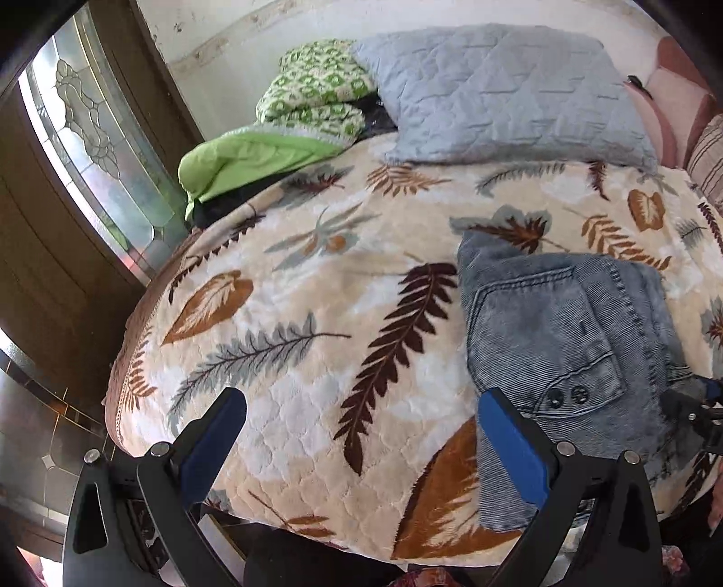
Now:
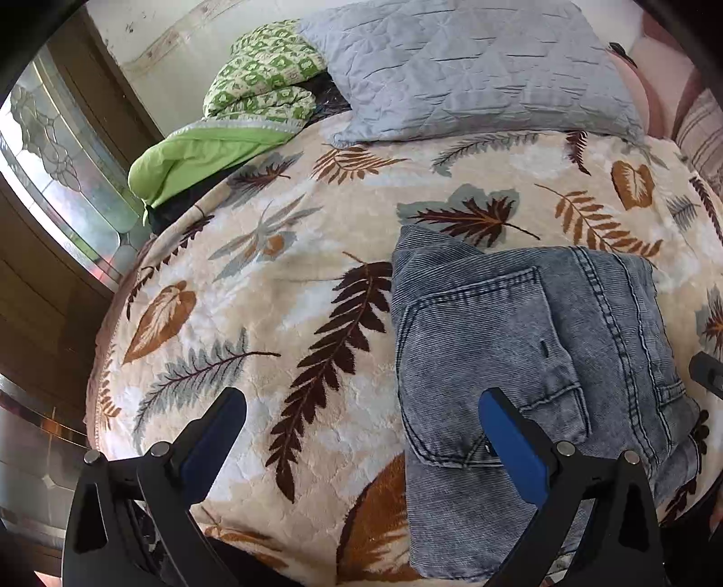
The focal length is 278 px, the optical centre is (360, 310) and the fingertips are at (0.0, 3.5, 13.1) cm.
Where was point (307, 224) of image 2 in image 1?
[367, 228]
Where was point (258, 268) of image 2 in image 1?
[324, 261]
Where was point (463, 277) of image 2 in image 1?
[520, 270]
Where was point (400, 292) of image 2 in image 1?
[470, 280]
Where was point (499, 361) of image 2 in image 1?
[550, 336]
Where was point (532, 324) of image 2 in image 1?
[572, 310]
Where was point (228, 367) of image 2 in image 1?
[294, 347]
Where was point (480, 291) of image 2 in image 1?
[532, 282]
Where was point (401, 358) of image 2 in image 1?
[473, 332]
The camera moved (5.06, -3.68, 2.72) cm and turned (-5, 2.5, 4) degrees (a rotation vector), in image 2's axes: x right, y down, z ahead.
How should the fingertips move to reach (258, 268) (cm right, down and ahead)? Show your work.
In image 1: (324, 261)
Lens distortion: too large to triangulate
Estimated depth ≈ 28.1 cm
Right of the camera ≈ -10.9 cm
Down from the camera ≈ -4.5 cm
From the fingertips = (right, down, depth) - fingertips = (-10.9, -4.5, 28.1) - (0.0, 3.5, 13.1) = (-10.9, -8.0, 15.0) cm
If I closed now, would that point be between the fingertips? no
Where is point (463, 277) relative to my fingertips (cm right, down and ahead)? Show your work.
In image 1: (520, 270)
Lens distortion: too large to triangulate
Estimated depth ≈ 17.3 cm
Right of the camera ≈ 6.8 cm
Down from the camera ≈ -2.2 cm
From the fingertips = (right, down, depth) - fingertips = (6.8, -2.2, 17.3) - (0.0, 3.5, 13.1) = (6.8, -5.7, 4.2) cm
If I closed now, would that point be between the fingertips? no
